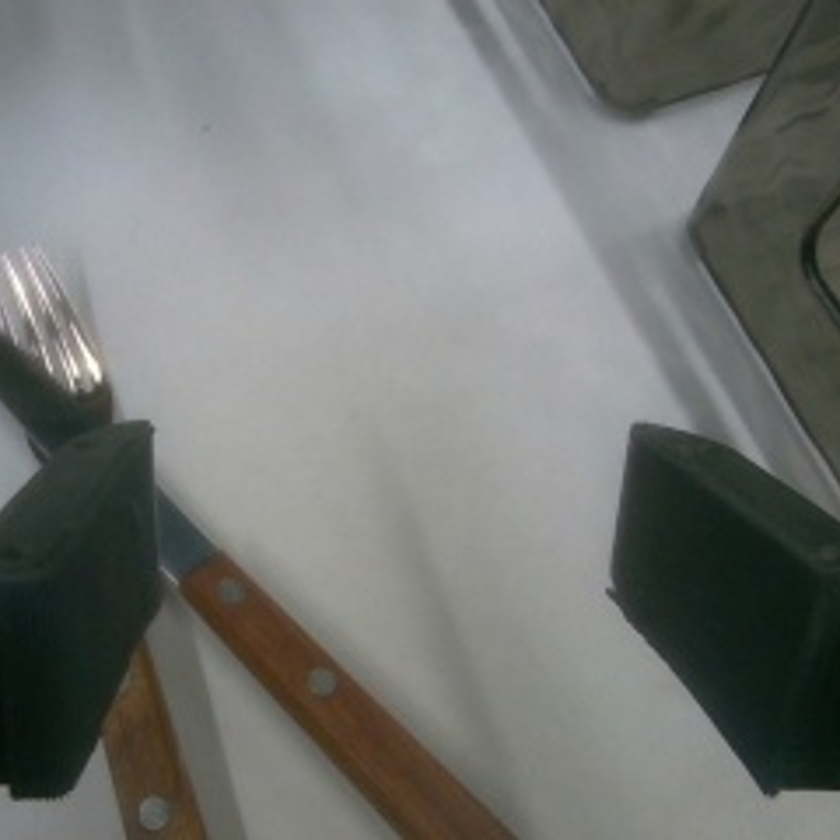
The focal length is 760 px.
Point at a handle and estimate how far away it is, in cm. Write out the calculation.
Location: (404, 778)
Opposite edges: (317, 736), (361, 691)
Apparent size = sqrt((361 - 317)^2 + (736 - 691)^2) = 63 px
Real size ≈ 1.2 cm
Depth = focal length * real size / apparent size = 760 * 1.2 / 63 = 14.5 cm
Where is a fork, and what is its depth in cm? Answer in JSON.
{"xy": [43, 323], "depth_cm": 20.7}
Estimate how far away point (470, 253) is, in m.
0.205
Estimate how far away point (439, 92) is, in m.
0.227
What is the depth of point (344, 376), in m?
0.195
